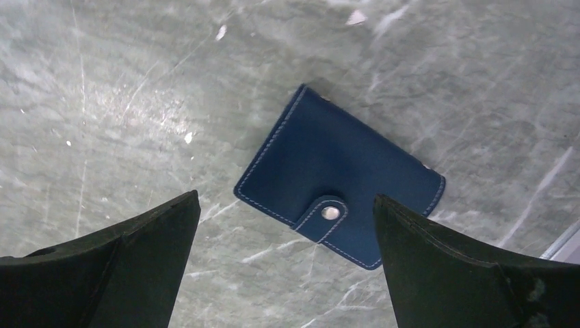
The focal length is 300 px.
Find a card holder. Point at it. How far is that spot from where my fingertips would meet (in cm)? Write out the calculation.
Where the fingertips would meet: at (283, 200), depth ≈ 14.9 cm
Card holder: at (325, 163), depth ≈ 16.7 cm
Ahead = object depth - fingertip depth = 16.7 - 14.9 = 1.8 cm
Right of the fingertips ≈ 2.3 cm
Down from the fingertips ≈ -1.8 cm
Total distance = sqrt(ahead^2 + right^2 + down^2) = sqrt(1.8^2 + 2.3^2 + (-1.8)^2) = 3.4 cm
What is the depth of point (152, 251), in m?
0.102
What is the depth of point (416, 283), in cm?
9.5
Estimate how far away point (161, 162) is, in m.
0.195
